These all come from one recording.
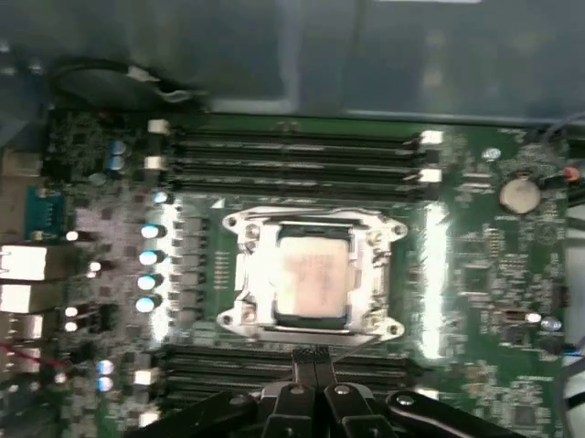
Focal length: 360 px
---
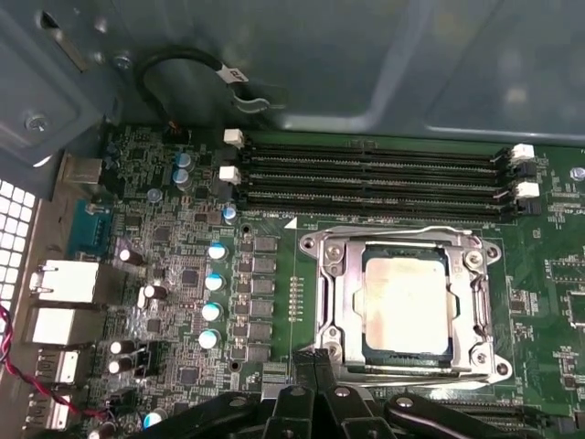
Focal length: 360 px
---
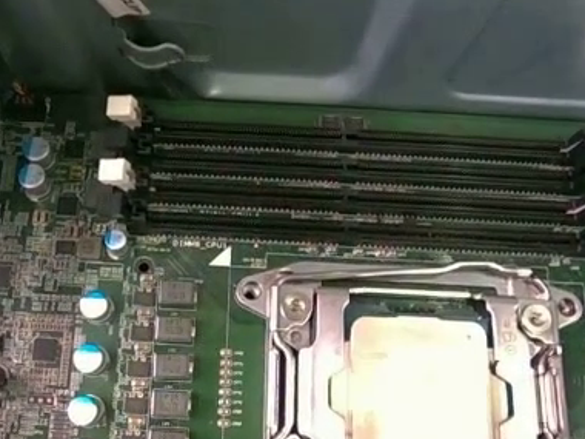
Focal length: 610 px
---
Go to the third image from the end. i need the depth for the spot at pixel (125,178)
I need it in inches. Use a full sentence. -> The z-distance from the camera to the spot at pixel (125,178) is 8.3 inches.
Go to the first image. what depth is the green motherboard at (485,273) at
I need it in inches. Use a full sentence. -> The green motherboard at (485,273) is at a depth of 8.0 inches.
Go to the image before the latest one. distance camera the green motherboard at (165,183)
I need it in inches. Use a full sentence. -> The distance between the lens and the green motherboard at (165,183) is 7.6 inches.
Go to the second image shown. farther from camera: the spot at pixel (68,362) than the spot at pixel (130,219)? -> nope
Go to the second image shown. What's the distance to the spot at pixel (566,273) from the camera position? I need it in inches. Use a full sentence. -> The camera depth at the spot at pixel (566,273) is 7.2 inches.
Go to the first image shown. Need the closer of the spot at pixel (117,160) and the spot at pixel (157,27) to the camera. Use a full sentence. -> Comparing how far the spot at pixel (117,160) and the spot at pixel (157,27) are from the camera, the nearer is the spot at pixel (157,27).
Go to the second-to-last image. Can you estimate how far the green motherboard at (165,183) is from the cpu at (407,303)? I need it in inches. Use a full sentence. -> The 3D distance between the cpu at (407,303) and the green motherboard at (165,183) comes to 5.4 inches.
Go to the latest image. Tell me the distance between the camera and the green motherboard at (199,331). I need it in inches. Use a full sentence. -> As far as I can tell, the green motherboard at (199,331) is 6.9 inches from the camera.
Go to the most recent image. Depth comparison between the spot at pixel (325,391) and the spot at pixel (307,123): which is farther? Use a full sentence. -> Between the spot at pixel (325,391) and the spot at pixel (307,123), the greater distance from the camera belongs to the spot at pixel (307,123).
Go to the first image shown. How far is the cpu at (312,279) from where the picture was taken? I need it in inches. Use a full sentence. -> From the lens, the cpu at (312,279) is about 7.8 inches away.
